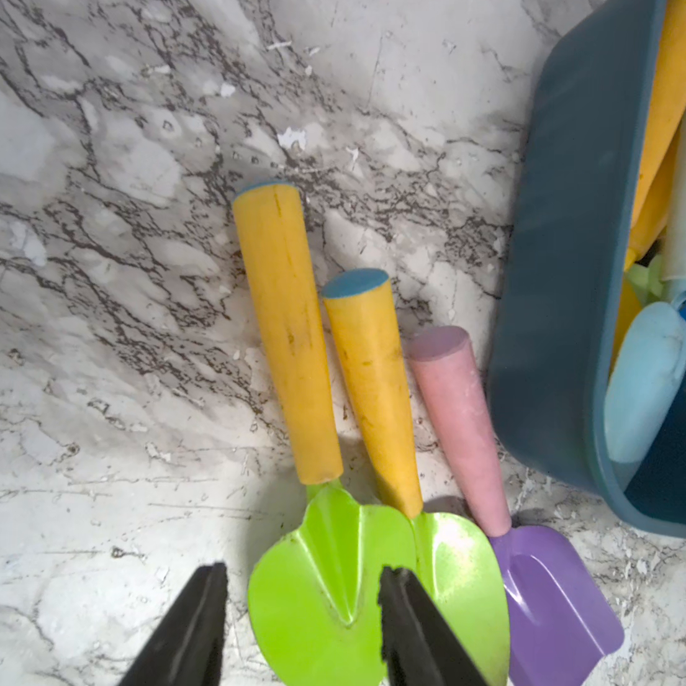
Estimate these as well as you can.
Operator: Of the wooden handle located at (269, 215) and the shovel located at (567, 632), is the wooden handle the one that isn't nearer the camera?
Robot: No.
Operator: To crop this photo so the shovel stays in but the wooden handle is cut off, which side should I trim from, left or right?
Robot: Left.
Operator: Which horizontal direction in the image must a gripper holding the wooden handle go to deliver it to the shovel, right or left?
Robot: Right.
